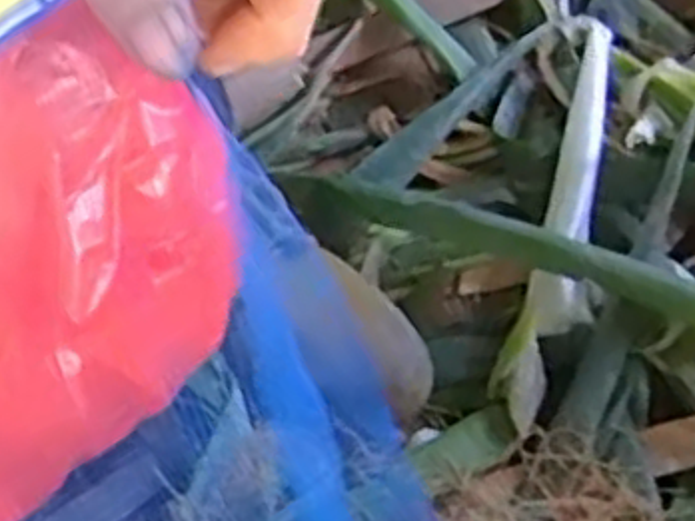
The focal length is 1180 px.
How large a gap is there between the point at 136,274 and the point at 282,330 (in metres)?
0.33

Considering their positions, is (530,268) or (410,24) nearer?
(530,268)

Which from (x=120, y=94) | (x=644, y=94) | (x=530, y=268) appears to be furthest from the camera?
(x=644, y=94)

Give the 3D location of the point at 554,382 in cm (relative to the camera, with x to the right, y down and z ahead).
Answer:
(11.4, 6.8, 71.8)

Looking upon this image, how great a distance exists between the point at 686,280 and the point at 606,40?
0.21m

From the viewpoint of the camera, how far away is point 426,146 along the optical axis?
0.82 meters

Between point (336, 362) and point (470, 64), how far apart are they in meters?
0.29

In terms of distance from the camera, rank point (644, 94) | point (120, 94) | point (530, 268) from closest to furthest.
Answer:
point (120, 94) → point (530, 268) → point (644, 94)

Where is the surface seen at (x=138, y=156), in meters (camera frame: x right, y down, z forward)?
(-0.061, -0.030, 0.336)

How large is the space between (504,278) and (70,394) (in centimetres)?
42.1

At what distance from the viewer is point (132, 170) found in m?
0.34

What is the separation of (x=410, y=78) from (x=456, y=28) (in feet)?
0.18

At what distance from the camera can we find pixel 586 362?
0.71m

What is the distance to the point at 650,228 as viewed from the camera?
76.1 cm

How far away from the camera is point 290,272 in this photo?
2.308ft

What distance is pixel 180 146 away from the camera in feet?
1.11

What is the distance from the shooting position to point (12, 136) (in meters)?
0.30

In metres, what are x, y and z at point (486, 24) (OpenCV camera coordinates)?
(0.101, -0.180, 0.921)

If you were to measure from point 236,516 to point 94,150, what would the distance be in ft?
1.04

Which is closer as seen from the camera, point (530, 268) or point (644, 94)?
point (530, 268)

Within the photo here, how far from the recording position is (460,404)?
0.70 metres

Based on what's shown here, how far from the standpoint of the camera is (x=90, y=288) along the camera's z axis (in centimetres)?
34.2
